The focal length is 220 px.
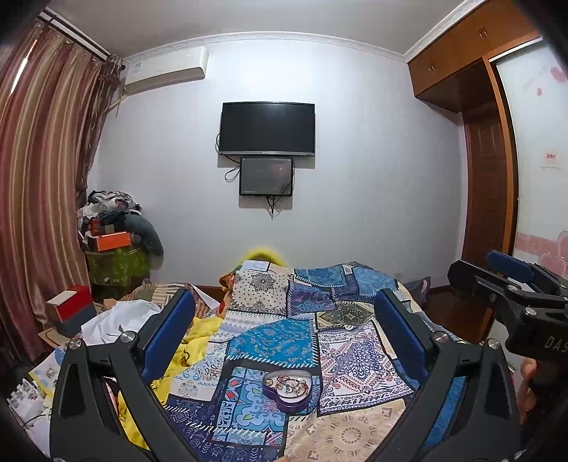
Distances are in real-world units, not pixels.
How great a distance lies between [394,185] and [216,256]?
164.7 cm

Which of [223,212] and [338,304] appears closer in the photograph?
[338,304]

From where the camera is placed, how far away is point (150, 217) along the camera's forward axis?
1.642 meters

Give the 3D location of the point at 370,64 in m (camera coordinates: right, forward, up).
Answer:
(0.839, 1.554, 1.607)

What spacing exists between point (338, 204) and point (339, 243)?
33.0cm

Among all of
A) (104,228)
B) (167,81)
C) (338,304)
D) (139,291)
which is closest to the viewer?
(338,304)

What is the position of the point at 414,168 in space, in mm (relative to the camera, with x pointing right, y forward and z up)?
(1206, 1717, 565)

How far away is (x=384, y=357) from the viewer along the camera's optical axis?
1.284ft

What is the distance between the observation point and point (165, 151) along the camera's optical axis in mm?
1578

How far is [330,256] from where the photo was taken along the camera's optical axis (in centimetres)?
178.9

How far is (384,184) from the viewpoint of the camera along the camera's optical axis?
5.654 feet

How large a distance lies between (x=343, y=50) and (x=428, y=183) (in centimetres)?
153.4

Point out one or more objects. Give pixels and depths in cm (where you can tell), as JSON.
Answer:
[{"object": "orange box", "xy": [112, 240], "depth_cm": 117.2}, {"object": "yellow cloth", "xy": [194, 347], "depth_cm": 52.5}, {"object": "wardrobe", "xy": [537, 199]}, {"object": "patchwork bedspread", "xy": [277, 338], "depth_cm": 53.4}, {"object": "television", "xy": [267, 129], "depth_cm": 154.4}, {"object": "curtain", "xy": [39, 185]}]

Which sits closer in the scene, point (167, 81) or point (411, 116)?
point (167, 81)

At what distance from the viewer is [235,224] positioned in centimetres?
170.4

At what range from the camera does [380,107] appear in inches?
63.97

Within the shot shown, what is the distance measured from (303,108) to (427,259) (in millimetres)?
1846

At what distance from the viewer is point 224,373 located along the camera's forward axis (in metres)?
0.398
